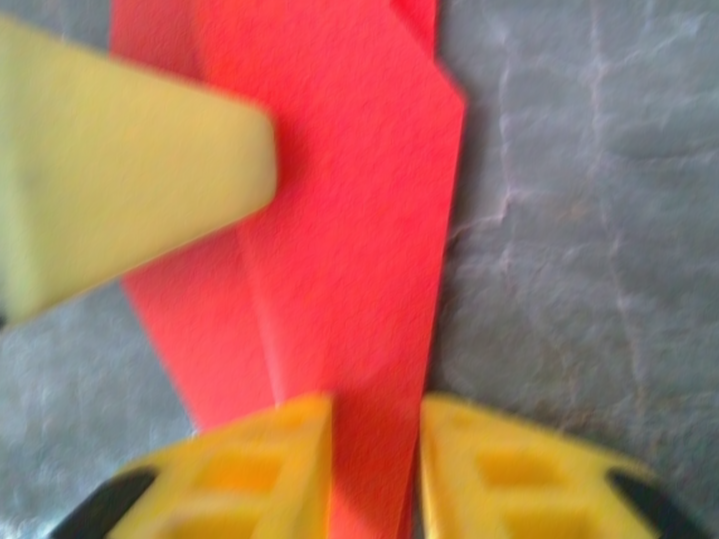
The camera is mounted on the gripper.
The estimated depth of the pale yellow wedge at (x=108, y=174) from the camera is 60 mm.
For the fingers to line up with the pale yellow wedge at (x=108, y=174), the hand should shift 33 mm left.
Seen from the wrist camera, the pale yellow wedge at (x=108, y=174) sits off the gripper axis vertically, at 53 mm up.
